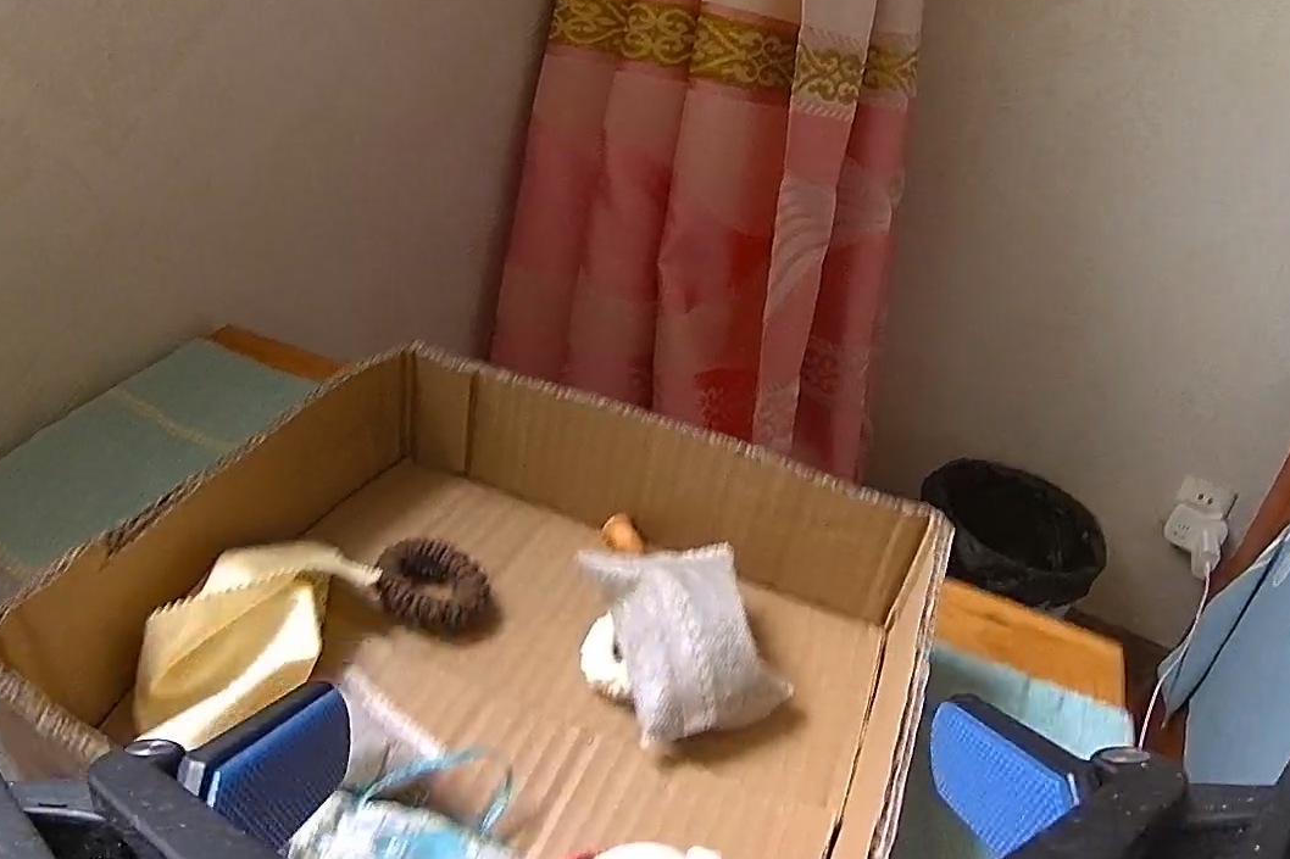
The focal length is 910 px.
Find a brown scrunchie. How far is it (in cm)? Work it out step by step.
Pixel: (433, 587)
Opposite edges: (377, 586), (489, 586)
Size in the image = 489 − 377 = 112 px
Real size ≈ 4.3 cm
Distance = focal length × real size / size in the image = 910 × 4.3 / 112 = 34.9 cm
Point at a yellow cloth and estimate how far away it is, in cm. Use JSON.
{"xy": [231, 648], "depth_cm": 27.8}
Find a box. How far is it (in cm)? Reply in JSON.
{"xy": [488, 461], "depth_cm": 41.4}
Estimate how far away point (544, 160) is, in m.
0.795
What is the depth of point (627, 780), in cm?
29.4
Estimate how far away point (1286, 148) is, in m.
0.847
